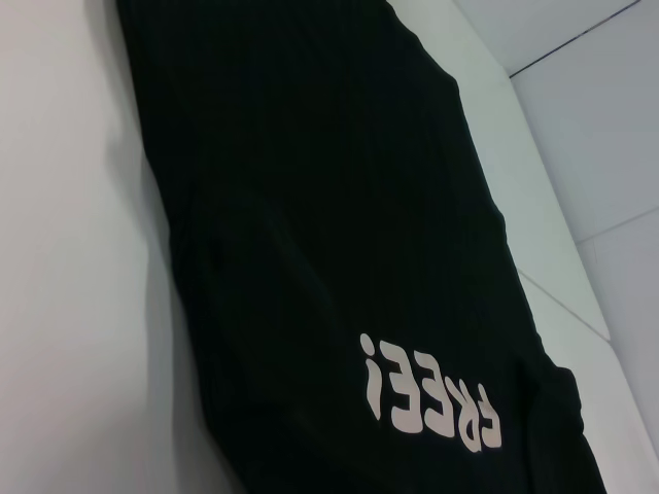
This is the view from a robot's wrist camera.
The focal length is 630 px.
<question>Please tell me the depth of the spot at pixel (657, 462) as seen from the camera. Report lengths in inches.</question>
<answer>34.4 inches</answer>
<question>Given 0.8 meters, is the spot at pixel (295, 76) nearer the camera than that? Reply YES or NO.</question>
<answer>YES</answer>
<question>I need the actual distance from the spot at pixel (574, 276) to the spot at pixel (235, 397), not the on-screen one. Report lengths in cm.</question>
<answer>80.5 centimeters</answer>
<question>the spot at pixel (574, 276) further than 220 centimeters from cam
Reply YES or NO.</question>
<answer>NO</answer>
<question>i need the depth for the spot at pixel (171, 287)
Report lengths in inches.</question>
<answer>10.2 inches</answer>
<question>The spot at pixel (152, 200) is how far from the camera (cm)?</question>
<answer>27.2 centimeters</answer>
